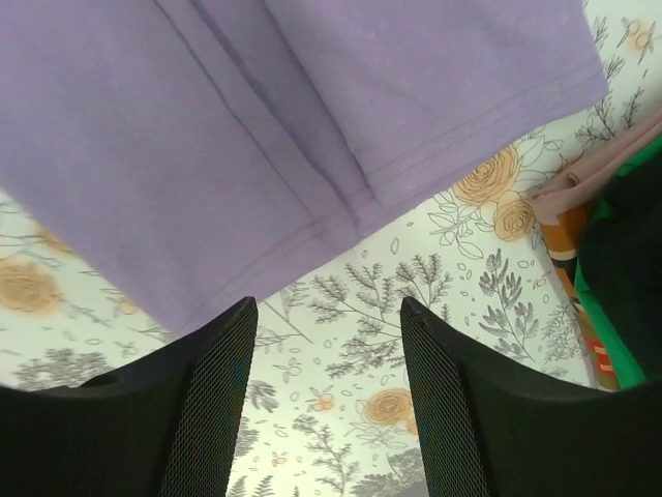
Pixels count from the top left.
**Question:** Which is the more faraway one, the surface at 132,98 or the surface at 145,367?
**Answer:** I think the surface at 132,98.

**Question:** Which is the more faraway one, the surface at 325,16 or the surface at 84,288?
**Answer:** I think the surface at 84,288.

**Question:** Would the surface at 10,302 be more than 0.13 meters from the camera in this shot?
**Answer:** Yep

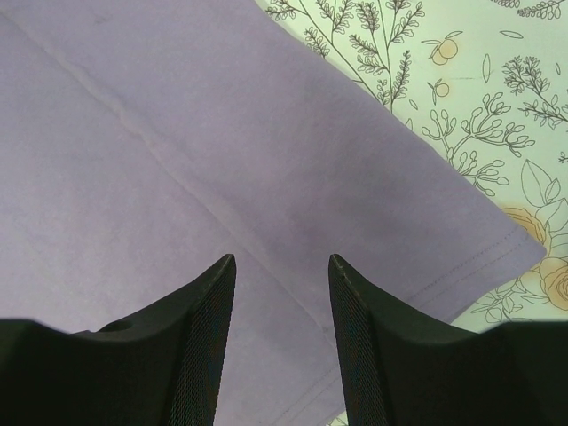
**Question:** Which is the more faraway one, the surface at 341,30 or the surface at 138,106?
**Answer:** I think the surface at 138,106.

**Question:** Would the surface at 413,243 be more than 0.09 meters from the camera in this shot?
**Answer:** Yep

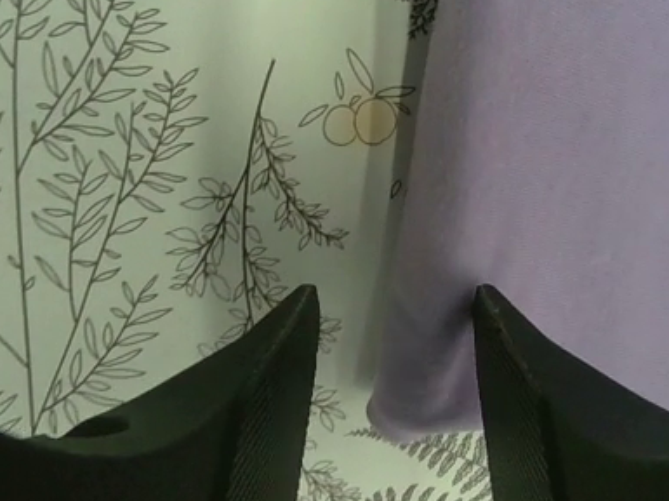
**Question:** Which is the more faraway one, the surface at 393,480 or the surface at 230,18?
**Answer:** I think the surface at 393,480.

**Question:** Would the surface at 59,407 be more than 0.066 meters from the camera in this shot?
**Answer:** Yep

